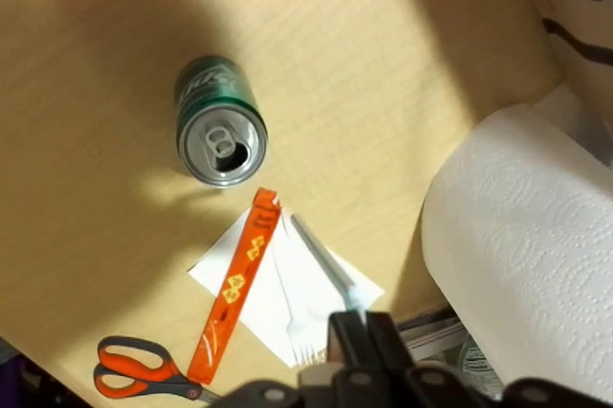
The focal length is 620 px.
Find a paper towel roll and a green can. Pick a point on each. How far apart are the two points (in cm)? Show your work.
Paper towel roll: pixel (599, 302), depth: about 34.1 cm
Green can: pixel (221, 138), depth: about 37.3 cm
Gap across the image: about 23.2 cm
Depth gap = 37.3 - 34.1 = 3.2 cm
Total distance = sqrt(gap across the image^2 + depth gap^2) = sqrt(23.2^2 + 3.2^2) = 23.4 cm
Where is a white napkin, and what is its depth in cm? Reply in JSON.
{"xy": [267, 317], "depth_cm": 58.2}
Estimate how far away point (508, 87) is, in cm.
48.6
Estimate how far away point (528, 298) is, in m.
0.386
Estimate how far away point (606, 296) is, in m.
0.339
